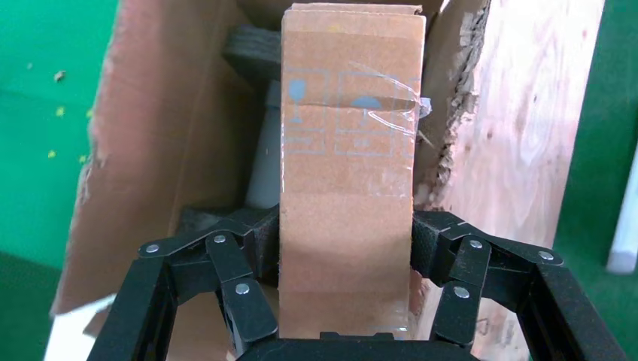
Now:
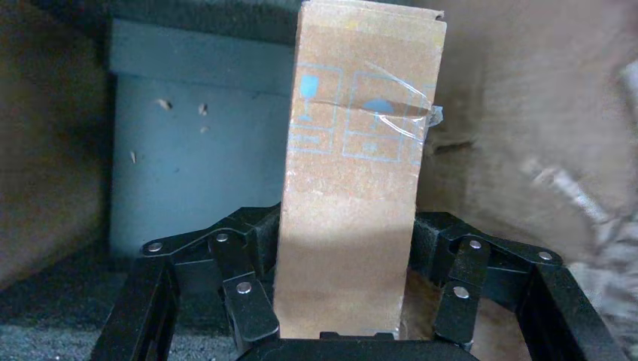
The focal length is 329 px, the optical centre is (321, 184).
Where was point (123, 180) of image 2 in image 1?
[262, 163]
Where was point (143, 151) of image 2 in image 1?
[276, 149]
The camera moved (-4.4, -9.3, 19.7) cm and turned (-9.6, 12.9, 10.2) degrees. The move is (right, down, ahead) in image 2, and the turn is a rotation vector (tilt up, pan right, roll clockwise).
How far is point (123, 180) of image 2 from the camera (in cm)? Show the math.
Same point in image 1: (262, 163)
Lens distortion: small
With the camera's turn undone = (262, 163) rotated by (9.6, -12.9, -10.2) degrees = (170, 122)
Parallax in y = 122 − 180 = -58 px
Pixels from centre = 122 − 184 = -62 px
Depth = (focal length × move down − pixels from centre × move ahead) ÷ parallax = (329 × (-9.3) − (-62) × 19.7) ÷ (-58) = (-3059.7 − (-1221.4)) ÷ (-58) = -1838.3 ÷ (-58) = 31.7 cm
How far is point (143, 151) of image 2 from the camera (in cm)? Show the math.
Same point in image 1: (276, 149)
Lens distortion: small
With the camera's turn undone = (276, 149) rotated by (9.6, -12.9, -10.2) degrees = (183, 104)
Parallax in y = 104 − 151 = -47 px
Pixels from centre = 104 − 184 = -80 px
Depth = (focal length × move down − pixels from centre × move ahead) ÷ parallax = (329 × (-9.3) − (-80) × 19.7) ÷ (-47) = (-3059.7 − (-1576)) ÷ (-47) = -1483.7 ÷ (-47) = 31.6 cm
